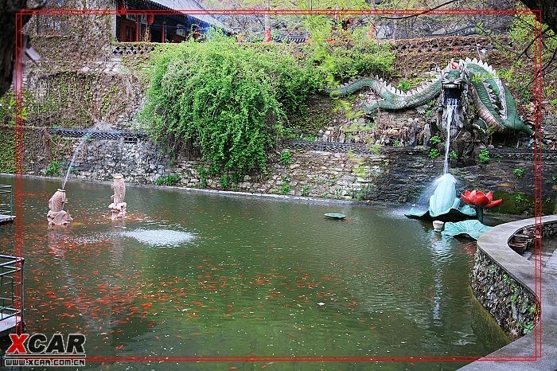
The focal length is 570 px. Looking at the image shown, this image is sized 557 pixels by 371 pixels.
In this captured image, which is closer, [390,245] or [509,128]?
[390,245]

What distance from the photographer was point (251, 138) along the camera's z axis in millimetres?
17844

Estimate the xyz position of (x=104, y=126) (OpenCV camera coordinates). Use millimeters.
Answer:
(-6977, -2379, 22906)

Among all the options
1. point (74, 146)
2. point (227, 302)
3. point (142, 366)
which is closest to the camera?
point (142, 366)

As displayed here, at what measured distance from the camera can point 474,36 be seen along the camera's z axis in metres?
21.0

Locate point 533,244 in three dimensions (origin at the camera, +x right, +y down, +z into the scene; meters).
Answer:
(4.29, 0.98, 9.61)

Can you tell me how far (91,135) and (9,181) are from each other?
329 cm

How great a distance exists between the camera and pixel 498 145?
17.5m

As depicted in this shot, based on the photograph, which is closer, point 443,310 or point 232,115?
point 443,310

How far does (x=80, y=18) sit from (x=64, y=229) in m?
16.0

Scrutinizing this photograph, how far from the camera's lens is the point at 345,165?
56.9 ft

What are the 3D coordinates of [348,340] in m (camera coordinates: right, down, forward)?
(0.71, 1.58, 5.82)

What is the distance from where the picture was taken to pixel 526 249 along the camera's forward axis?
9125 millimetres

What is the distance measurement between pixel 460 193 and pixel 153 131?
10.2m

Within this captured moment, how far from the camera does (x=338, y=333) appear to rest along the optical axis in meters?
5.99

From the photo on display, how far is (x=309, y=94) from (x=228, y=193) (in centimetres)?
570

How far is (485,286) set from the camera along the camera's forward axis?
7129mm

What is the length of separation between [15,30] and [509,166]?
1498 centimetres

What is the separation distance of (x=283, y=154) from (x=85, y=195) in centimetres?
617

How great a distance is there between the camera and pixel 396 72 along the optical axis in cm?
2130

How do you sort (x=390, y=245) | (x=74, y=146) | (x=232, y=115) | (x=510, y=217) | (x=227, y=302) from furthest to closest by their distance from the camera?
(x=74, y=146) → (x=232, y=115) → (x=510, y=217) → (x=390, y=245) → (x=227, y=302)

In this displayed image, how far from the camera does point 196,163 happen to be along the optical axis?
1917 centimetres

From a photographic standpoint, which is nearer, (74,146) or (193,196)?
(193,196)
